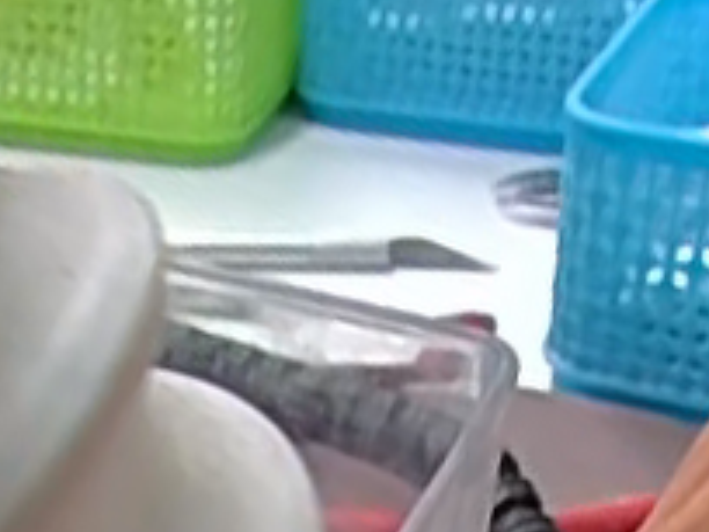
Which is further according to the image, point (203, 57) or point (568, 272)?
point (203, 57)

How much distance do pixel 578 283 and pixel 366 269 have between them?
85mm

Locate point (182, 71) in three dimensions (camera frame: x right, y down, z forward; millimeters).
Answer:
(-44, -50, 543)

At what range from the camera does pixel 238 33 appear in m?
0.544

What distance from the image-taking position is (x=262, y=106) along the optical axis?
0.558 meters

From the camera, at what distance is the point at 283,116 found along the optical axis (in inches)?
22.87

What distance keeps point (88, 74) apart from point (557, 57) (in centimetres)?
12.4

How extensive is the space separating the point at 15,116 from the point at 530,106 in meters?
0.137

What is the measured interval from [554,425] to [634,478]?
2.0cm

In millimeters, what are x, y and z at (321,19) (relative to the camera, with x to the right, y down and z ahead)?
(-9, -67, 572)

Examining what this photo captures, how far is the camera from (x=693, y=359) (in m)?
0.421

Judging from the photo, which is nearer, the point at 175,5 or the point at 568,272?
the point at 568,272

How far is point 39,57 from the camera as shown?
21.43 inches

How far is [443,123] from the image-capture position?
22.59 inches

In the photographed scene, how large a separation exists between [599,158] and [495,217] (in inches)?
4.71

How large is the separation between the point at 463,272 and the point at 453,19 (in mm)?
96

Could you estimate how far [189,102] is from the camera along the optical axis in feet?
1.786

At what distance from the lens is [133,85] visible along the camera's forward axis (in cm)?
54.2

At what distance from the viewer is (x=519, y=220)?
20.85 inches

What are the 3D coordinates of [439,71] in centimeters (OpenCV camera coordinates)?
(2.3, -5.3, 56.9)
